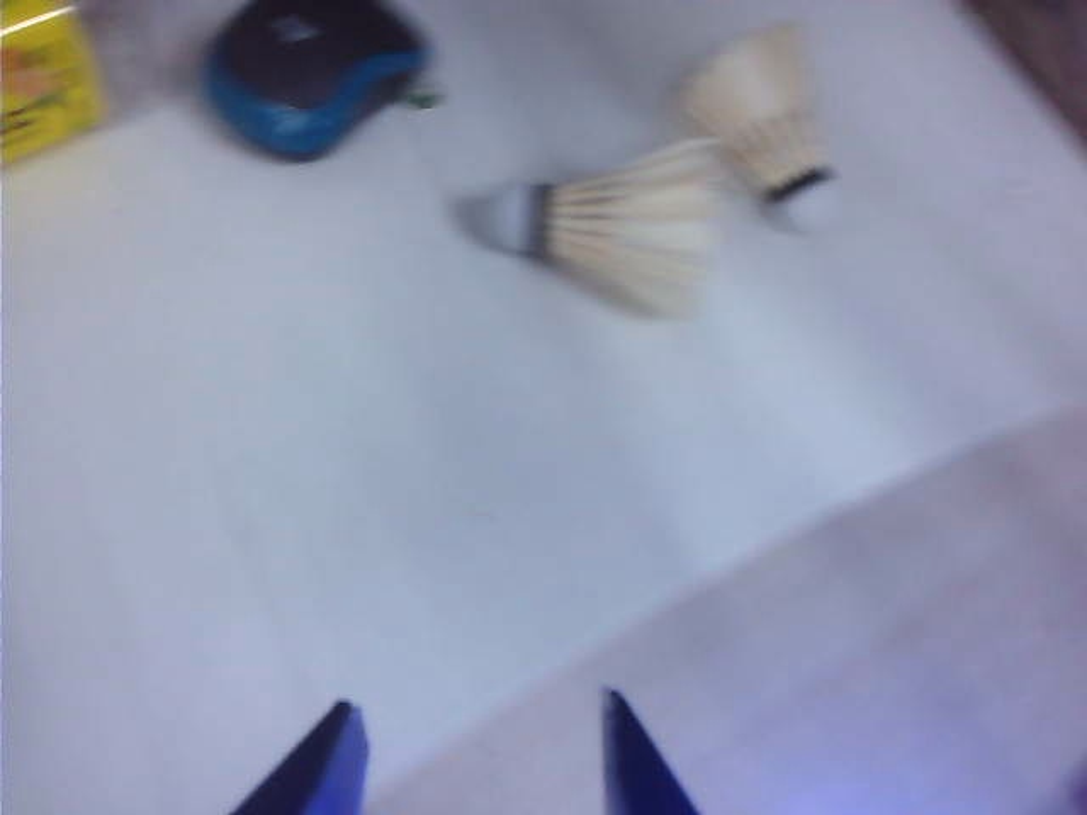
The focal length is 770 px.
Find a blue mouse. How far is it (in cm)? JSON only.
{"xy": [299, 68], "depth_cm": 27.4}
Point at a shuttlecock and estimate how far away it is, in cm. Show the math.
Location: (749, 101)
Endpoints: (737, 43), (776, 215)
Size in pixels = sqrt((776 - 737)^2 + (215 - 43)^2) = 176 px
True size: about 7.9 cm
Distance from the camera = focal length * true size / size in pixels = 770 * 7.9 / 176 = 34.6 cm
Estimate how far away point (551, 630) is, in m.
0.251
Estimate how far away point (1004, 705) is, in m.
0.359
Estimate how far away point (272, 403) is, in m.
0.254
